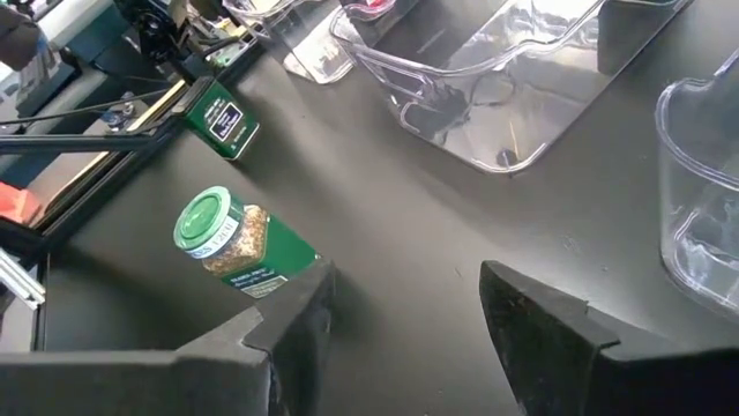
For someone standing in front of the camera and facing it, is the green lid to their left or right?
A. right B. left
A. right
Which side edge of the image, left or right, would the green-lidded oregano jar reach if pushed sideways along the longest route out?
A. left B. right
B. right
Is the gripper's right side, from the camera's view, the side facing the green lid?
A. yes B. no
B. no
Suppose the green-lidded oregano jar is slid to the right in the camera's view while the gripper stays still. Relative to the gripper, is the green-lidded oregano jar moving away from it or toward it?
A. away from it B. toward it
B. toward it
